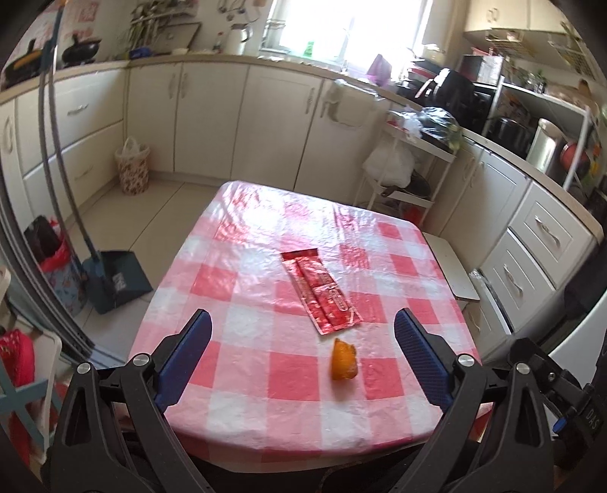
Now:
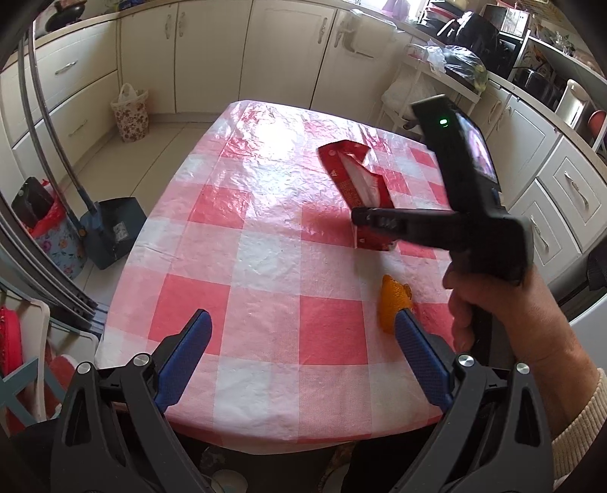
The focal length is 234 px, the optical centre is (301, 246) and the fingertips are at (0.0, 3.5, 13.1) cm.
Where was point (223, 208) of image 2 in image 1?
[216, 284]
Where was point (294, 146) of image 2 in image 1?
[274, 230]
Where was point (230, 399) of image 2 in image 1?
[218, 417]
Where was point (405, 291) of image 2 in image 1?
[351, 349]
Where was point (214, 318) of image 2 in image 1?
[209, 364]
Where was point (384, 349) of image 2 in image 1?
[333, 391]
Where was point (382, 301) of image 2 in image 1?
[333, 356]
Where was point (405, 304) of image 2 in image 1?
[349, 359]
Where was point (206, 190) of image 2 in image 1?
[203, 269]
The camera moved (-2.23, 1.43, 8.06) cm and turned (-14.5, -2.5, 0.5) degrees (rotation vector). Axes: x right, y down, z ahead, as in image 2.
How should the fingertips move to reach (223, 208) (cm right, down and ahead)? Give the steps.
Match in image 1: (216, 284)
Lens distortion: too large to triangulate
Depth ≈ 22.5 cm
Right of the camera ≈ -7.9 cm
Down from the camera ≈ -3.9 cm
Offset = (right, down, depth) - fingertips = (-7.9, -3.9, 22.5) - (0.0, 3.5, 13.1) = (-7.9, -7.4, 9.4) cm
Is that point where the fingertips would close? no
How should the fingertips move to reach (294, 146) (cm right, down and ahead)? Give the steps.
Match in image 1: (274, 230)
Lens distortion: too large to triangulate
Depth ≈ 32.3 cm
Right of the camera ≈ -1.1 cm
Down from the camera ≈ -14.8 cm
Offset = (right, down, depth) - fingertips = (-1.1, -14.8, 32.3) - (0.0, 3.5, 13.1) = (-1.1, -18.3, 19.2) cm
Is that point where the fingertips would close? no
